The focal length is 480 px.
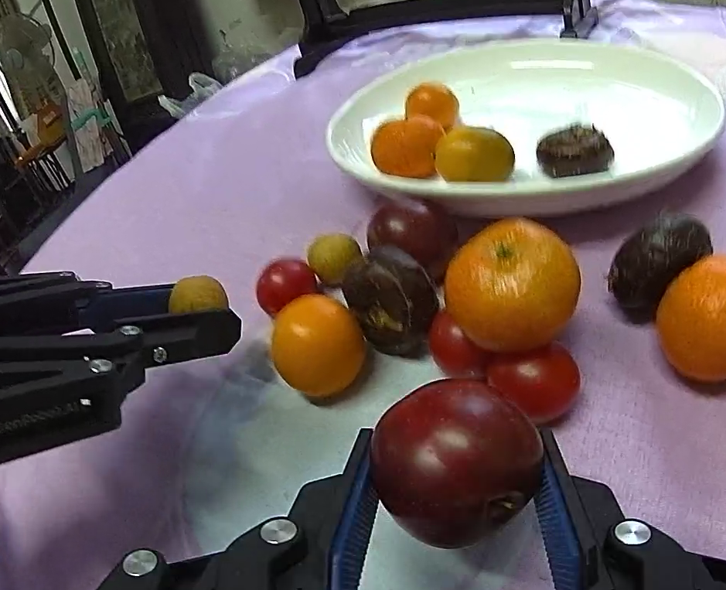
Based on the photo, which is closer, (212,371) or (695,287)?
(695,287)

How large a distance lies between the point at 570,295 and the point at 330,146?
189 millimetres

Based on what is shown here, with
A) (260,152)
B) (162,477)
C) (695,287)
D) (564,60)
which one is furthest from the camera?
(260,152)

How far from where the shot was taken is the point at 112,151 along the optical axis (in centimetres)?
173.7

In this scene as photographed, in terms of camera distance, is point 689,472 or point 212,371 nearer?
point 689,472

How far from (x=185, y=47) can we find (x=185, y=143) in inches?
49.22

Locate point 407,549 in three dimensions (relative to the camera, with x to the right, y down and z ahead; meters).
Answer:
(0.011, 0.081, 0.137)

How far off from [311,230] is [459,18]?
0.371 metres

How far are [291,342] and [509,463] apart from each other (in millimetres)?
108

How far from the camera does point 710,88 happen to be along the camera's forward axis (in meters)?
0.223

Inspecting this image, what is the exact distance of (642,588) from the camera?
0.052 meters

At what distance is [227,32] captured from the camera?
1.484 m

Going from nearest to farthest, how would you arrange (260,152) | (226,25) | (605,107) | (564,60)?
(605,107), (564,60), (260,152), (226,25)

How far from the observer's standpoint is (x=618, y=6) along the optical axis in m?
0.452

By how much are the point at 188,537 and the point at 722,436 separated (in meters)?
0.204

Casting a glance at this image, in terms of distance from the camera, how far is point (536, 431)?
98 mm

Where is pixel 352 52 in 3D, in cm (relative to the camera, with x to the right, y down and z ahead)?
(-2.6, -31.9, 57.2)

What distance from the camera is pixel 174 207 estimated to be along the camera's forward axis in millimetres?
388

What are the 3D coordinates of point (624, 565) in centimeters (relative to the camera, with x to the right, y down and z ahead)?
(4.1, 4.5, 6.0)

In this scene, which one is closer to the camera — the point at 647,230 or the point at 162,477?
the point at 647,230

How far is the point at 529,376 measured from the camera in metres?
0.143

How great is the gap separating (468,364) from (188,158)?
0.406 metres

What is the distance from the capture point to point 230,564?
2.64 inches
